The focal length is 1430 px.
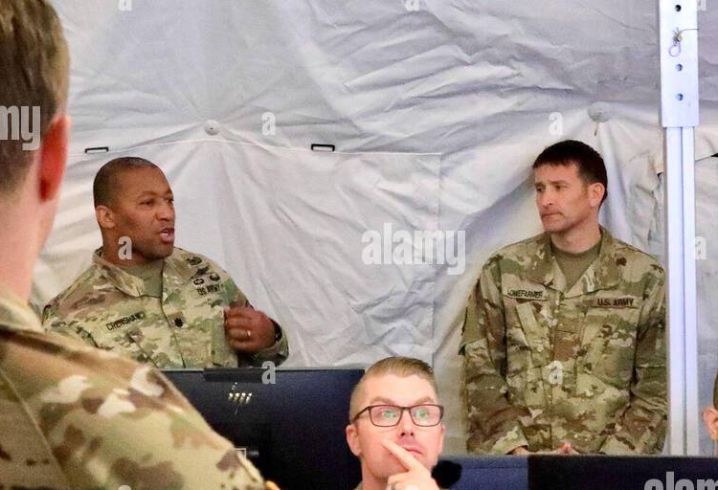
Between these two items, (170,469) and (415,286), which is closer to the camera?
(170,469)

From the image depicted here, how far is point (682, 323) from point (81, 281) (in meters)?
1.67

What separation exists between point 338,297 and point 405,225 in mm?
282

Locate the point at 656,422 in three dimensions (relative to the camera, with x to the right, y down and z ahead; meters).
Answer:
(0.82, 0.49, 3.93)

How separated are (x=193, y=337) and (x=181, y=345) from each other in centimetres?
4

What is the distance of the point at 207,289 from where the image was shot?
396 centimetres

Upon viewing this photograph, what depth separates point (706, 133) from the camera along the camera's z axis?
162 inches

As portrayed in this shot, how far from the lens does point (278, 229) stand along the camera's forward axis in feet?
13.5

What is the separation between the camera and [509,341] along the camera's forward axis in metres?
4.11

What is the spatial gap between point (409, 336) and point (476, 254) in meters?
0.31

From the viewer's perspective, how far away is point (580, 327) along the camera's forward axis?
409 centimetres

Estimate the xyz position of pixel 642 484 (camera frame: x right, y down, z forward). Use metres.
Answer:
(0.33, 0.28, 1.65)

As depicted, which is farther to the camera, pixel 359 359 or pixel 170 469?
pixel 359 359

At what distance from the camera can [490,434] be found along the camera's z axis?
13.1ft

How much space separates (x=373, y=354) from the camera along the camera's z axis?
411cm

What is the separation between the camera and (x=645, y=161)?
409cm

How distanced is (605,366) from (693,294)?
88 centimetres

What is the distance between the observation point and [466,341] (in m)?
4.06

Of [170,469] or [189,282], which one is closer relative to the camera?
[170,469]

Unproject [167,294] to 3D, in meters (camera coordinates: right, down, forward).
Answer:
(-0.52, 0.14, 3.94)

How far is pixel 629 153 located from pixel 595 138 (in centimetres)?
11
